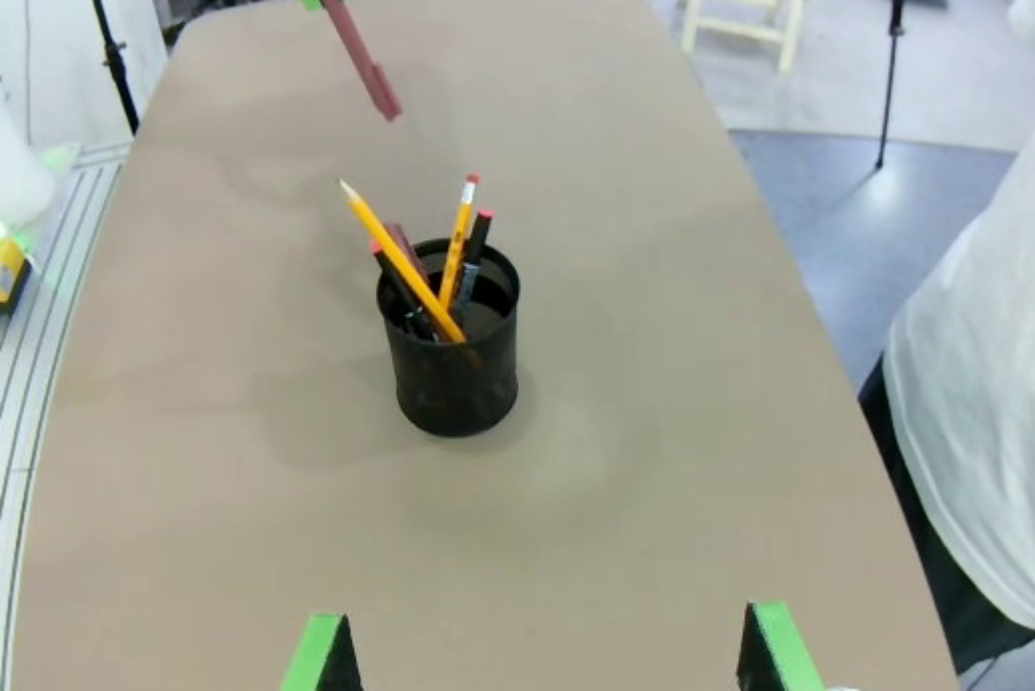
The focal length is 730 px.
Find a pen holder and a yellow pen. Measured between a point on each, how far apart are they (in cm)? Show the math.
Pen holder: at (459, 387), depth ≈ 43.0 cm
Yellow pen: at (449, 323), depth ≈ 40.6 cm
Offset across the image ≈ 3.5 cm
Depth offset = 43.0 − 40.6 = 2.4 cm
Total distance = √(offset across the image² + depth offset²) = √(3.5² + 2.4²) = 4.2 cm
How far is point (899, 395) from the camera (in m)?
0.62
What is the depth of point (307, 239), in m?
0.56
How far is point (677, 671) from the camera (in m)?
0.40
